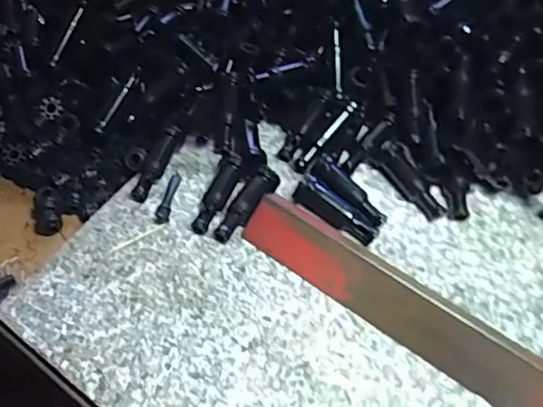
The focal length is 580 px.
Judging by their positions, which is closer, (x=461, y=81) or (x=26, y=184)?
(x=26, y=184)

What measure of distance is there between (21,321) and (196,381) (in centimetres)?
12.1

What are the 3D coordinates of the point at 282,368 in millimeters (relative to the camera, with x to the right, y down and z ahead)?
(4, 104, 383)

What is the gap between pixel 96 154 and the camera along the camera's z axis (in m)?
0.470

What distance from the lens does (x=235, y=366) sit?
37.7 centimetres

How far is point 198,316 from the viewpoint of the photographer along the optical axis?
1.287ft

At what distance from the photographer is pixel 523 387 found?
0.396 m

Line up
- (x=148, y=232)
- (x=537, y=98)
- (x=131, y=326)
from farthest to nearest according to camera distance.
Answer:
(x=537, y=98) > (x=148, y=232) > (x=131, y=326)

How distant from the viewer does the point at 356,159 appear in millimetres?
492

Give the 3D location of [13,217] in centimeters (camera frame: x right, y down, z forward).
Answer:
(-20.6, 1.2, 43.6)

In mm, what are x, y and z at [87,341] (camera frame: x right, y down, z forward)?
(-120, 90, 367)

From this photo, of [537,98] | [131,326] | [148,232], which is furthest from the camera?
[537,98]

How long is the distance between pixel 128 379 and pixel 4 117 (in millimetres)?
238

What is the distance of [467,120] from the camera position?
1.574ft

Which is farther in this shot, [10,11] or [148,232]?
[10,11]

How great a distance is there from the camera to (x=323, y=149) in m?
0.475

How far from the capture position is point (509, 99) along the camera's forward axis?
0.479 meters

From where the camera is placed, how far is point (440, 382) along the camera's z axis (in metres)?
0.400

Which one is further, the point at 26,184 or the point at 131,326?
the point at 26,184

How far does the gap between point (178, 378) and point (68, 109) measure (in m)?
0.245

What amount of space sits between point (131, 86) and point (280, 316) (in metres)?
0.217

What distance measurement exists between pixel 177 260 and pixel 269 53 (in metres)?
0.216

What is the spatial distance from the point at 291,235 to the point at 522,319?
0.163 meters
